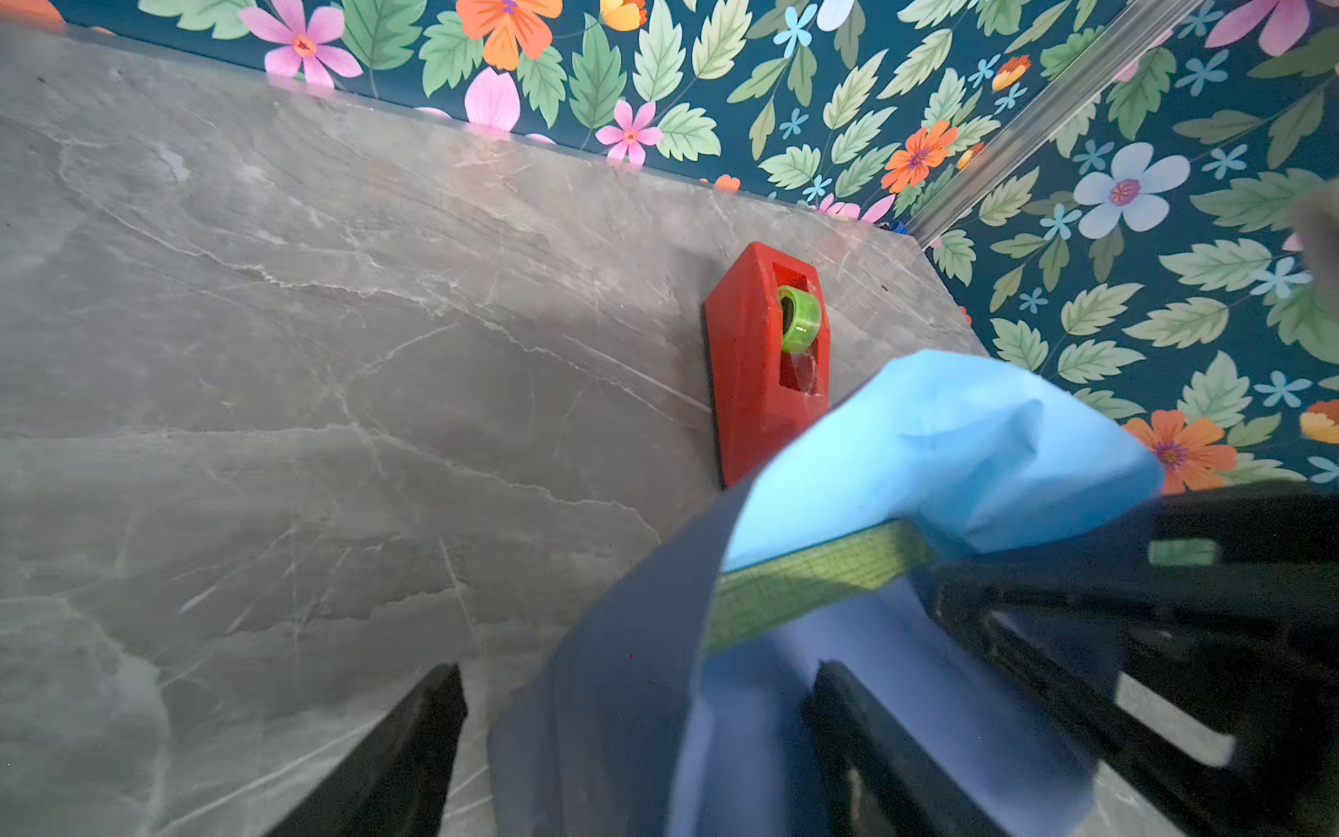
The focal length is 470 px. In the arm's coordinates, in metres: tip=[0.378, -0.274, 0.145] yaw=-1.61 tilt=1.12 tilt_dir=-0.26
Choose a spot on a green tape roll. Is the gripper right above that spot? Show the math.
Green tape roll: at (802, 312)
Spot straight below the gripper: (508, 733)
Error right in the picture ≈ 0.132 m
Error up in the picture ≈ 0.206 m
Picture right, in the arm's axes = (cos(yaw), sin(yaw)) = (cos(-1.61), sin(-1.61)) = (-0.039, -0.999)
Picture up, in the arm's axes = (-sin(yaw), cos(yaw)) = (0.999, -0.039)
Move = error right * picture right + error up * picture up = 0.132 * (-0.039, -0.999) + 0.206 * (0.999, -0.039) = (0.201, -0.140) m
New position = tip + move = (0.378, -0.274) + (0.201, -0.140) = (0.579, -0.414) m
Length of the move = sqrt(0.201^2 + (-0.140)^2) = 0.245 m
Lined up (within 0.02 m)? 0.245 >= 0.02, so no
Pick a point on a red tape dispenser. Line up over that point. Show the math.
Red tape dispenser: at (769, 338)
Spot straight below the gripper: (508, 733)
Error right in the picture ≈ 0.116 m
Error up in the picture ≈ 0.192 m
Picture right, in the arm's axes = (cos(yaw), sin(yaw)) = (cos(-1.61), sin(-1.61)) = (-0.039, -0.999)
Picture up, in the arm's axes = (-sin(yaw), cos(yaw)) = (0.999, -0.039)
Move = error right * picture right + error up * picture up = 0.116 * (-0.039, -0.999) + 0.192 * (0.999, -0.039) = (0.187, -0.123) m
New position = tip + move = (0.378, -0.274) + (0.187, -0.123) = (0.565, -0.397) m
Length of the move = sqrt(0.187^2 + (-0.123)^2) = 0.224 m
Lined up to begin with (within 0.02 m)? 0.224 >= 0.02, so no
